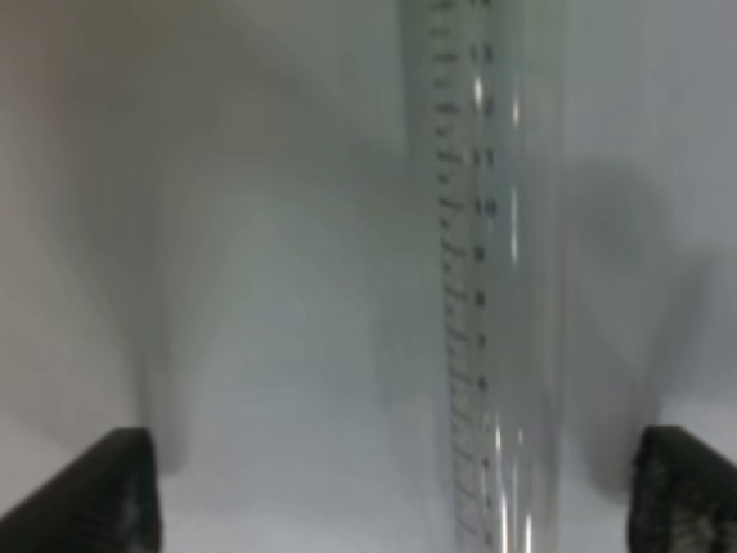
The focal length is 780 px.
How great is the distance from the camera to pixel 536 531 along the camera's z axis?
131 millimetres

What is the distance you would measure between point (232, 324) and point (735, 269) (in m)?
0.078

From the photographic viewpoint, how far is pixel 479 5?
11.2 cm

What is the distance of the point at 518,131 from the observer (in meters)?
0.115

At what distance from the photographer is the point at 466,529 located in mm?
131

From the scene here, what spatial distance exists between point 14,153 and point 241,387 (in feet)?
0.164

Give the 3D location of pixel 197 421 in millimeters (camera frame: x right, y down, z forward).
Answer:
(-28, 24, 130)

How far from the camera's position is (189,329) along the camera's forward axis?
0.126 metres

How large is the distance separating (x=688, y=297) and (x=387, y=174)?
1.96 inches

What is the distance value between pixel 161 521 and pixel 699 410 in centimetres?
8.8

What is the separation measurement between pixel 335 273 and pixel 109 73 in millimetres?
44

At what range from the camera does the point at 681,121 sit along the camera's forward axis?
0.376 feet

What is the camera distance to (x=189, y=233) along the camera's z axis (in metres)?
0.122

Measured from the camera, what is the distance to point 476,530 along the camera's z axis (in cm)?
13.1

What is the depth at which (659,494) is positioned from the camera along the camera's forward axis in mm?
118

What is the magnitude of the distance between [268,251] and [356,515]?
1.87 inches

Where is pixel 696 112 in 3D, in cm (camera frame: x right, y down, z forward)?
(4.7, -2.4, 11.4)

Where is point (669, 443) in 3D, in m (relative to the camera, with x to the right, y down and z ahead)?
(0.044, 0.024, 0.114)
